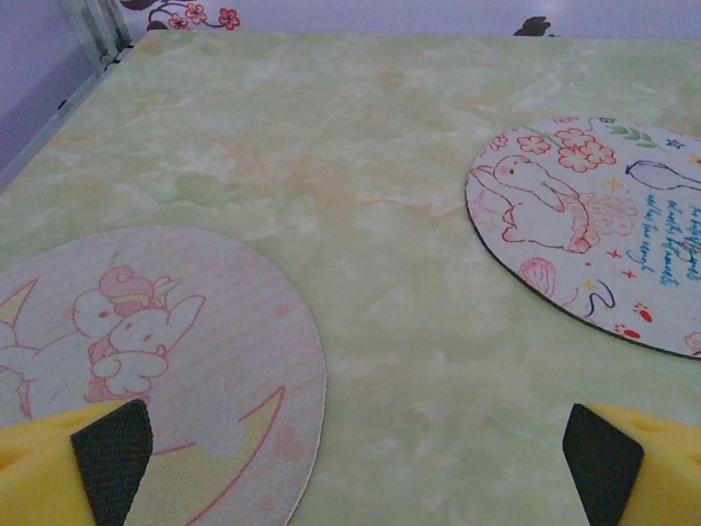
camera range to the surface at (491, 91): 31 centimeters
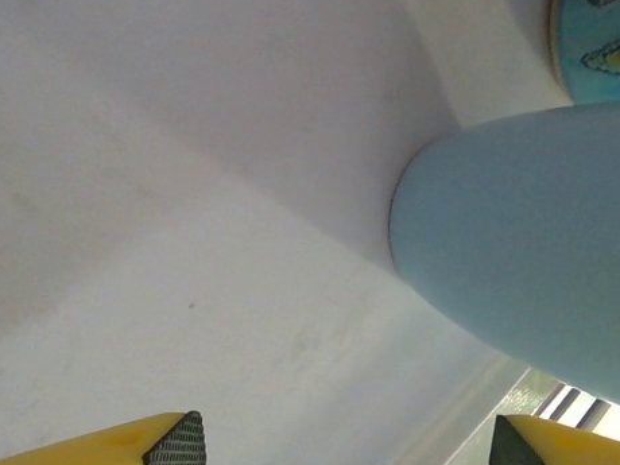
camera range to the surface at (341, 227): 17 centimeters
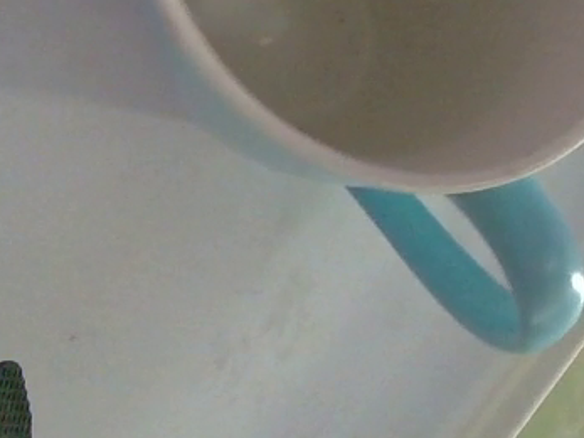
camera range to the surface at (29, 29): 17 centimeters
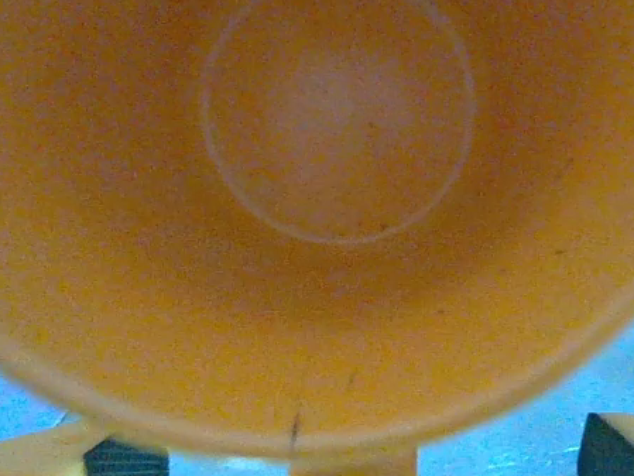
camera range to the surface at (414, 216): 14 centimeters
